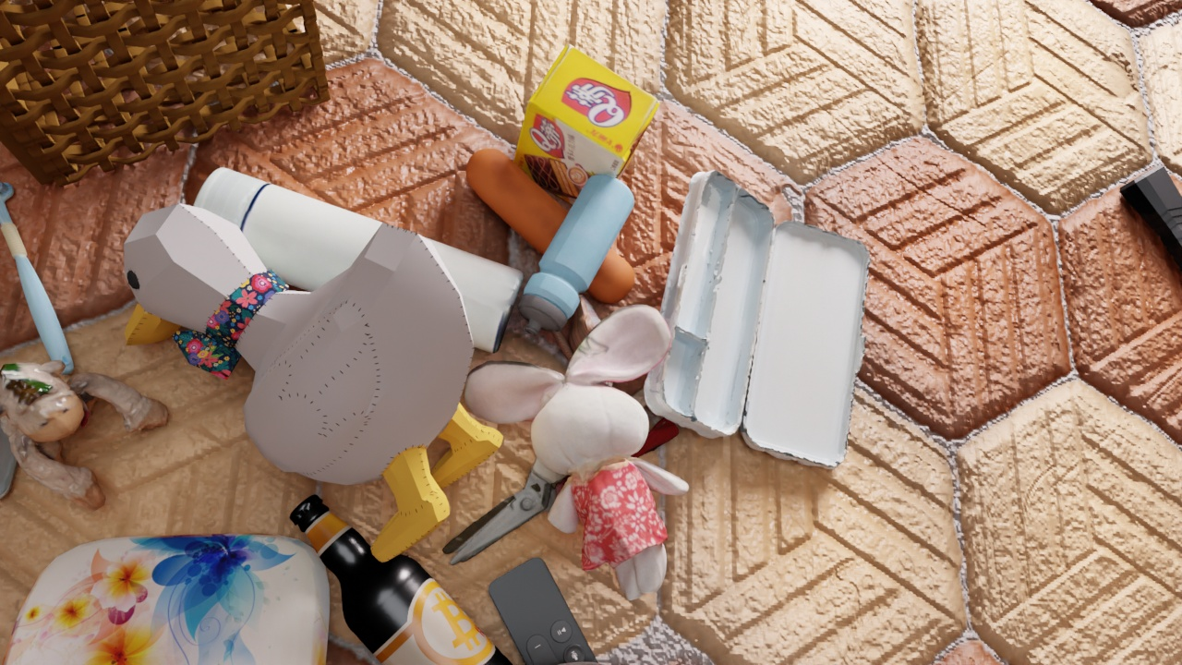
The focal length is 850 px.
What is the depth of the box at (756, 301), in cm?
68.0
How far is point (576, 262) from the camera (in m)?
0.595
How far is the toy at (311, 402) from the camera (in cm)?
54.0
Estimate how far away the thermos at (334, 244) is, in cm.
61.5
